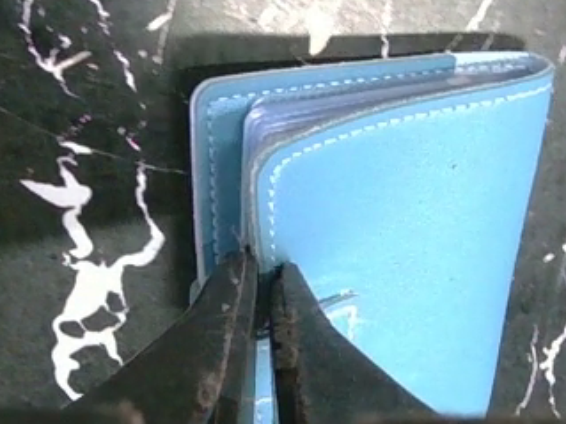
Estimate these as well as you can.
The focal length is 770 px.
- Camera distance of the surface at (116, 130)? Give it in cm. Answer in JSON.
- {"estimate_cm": 15.4}
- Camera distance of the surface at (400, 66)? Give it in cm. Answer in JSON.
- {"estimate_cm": 15.7}
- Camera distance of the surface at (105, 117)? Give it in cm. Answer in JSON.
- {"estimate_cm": 15.2}
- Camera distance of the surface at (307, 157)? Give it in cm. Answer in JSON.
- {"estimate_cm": 14.3}
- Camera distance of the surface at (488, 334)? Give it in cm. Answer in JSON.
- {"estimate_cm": 19.1}
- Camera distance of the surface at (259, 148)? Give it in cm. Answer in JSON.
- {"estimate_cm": 14.2}
